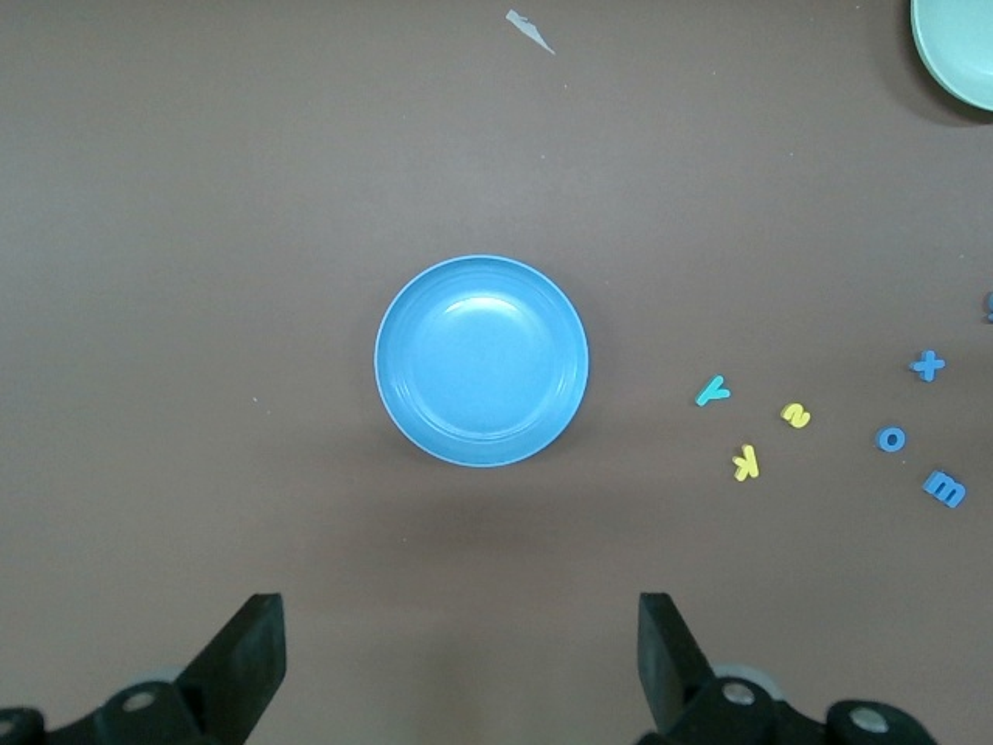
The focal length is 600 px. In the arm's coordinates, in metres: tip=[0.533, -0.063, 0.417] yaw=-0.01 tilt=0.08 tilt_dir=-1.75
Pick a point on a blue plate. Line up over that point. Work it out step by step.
Blue plate: pixel (481, 360)
Where the gripper would land: (496, 369)
Error right in the picture: about -0.015 m
Error up in the picture: about 0.009 m
Picture right, in the arm's axes = (cos(yaw), sin(yaw)) = (cos(-0.01), sin(-0.01)) = (1.000, -0.010)
Picture up, in the arm's axes = (-sin(yaw), cos(yaw)) = (0.010, 1.000)
Move = error right * picture right + error up * picture up = -0.015 * (1.000, -0.010) + 0.009 * (0.010, 1.000) = (-0.015, 0.009) m
New position = tip + move = (0.533, -0.063) + (-0.015, 0.009) = (0.518, -0.054) m
Length of the move = sqrt((-0.015)^2 + 0.009^2) = 0.017 m
Lined up before the move (within 0.02 m)? 0.017 < 0.02, so yes
